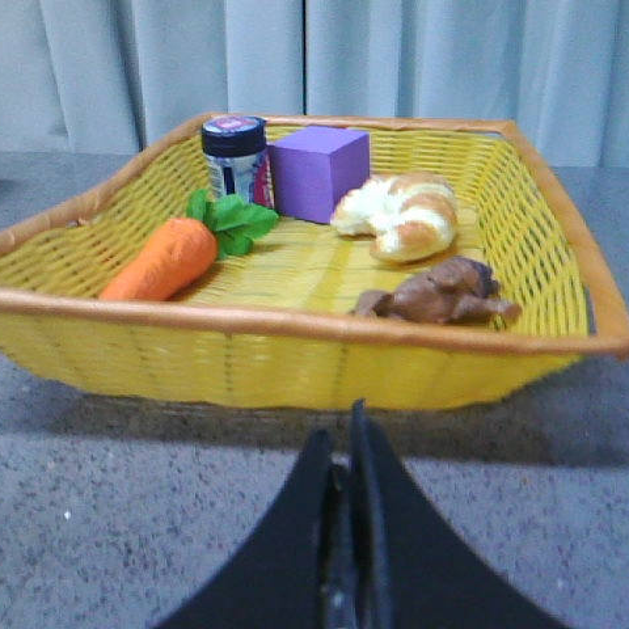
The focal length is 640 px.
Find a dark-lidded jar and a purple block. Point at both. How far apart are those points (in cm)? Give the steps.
Dark-lidded jar: at (235, 144), depth ≈ 46.7 cm
Purple block: at (319, 163), depth ≈ 49.6 cm
Difference across the image ≈ 6.0 cm
Depth difference = 49.6 - 46.7 = 2.9 cm
Distance = √(difference across the image² + depth difference²) = √(6.0² + 2.9²) = 6.7 cm
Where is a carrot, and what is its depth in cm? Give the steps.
Location: (182, 248)
Edges: (141, 250), (180, 289)
Size in the image = √((180 - 141)² + (289 - 250)²) = 55 px
Actual size ≈ 3.2 cm
Depth = focal length · actual size / size in the image = 640 · 3.2 / 55 = 37.2 cm
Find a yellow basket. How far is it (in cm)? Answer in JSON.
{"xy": [264, 334], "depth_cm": 24.5}
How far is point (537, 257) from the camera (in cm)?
35.8
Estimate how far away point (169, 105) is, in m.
0.742
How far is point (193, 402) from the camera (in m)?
0.314
